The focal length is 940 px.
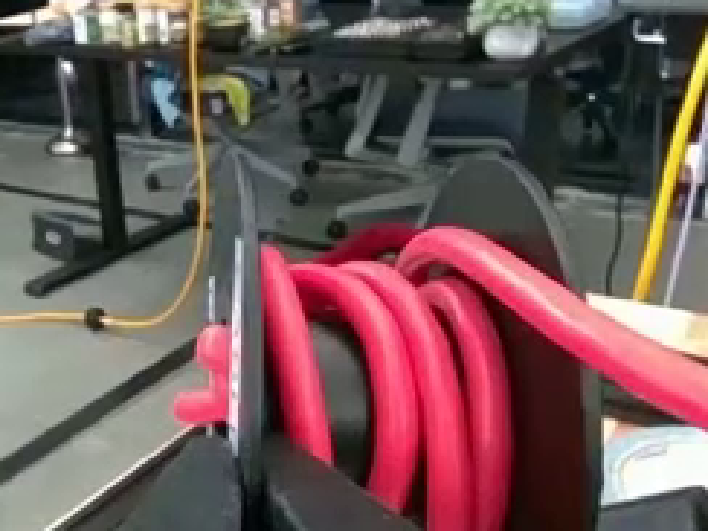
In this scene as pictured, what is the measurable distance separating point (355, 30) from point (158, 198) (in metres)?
1.65

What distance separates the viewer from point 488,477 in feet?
0.41

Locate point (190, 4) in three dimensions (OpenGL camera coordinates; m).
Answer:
(-0.401, 0.635, -2.290)

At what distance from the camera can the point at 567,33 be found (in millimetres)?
2128

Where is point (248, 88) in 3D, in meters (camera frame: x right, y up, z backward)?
(-0.410, 0.669, -3.605)

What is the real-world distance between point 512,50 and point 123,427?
3.906ft

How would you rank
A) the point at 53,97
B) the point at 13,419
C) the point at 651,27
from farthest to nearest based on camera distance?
the point at 53,97, the point at 13,419, the point at 651,27

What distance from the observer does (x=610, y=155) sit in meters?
3.49

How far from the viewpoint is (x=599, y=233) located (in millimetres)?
3139

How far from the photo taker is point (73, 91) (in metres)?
4.89

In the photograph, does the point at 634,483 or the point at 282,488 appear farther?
the point at 634,483

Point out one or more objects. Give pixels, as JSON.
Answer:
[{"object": "black disc", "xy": [541, 369]}, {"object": "red cord", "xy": [404, 384]}]

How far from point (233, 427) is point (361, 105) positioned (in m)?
3.28

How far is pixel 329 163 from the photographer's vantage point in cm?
362.1

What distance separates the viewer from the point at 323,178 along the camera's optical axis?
359.8cm

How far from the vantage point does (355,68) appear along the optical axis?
7.016 ft

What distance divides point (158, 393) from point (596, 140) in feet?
6.08
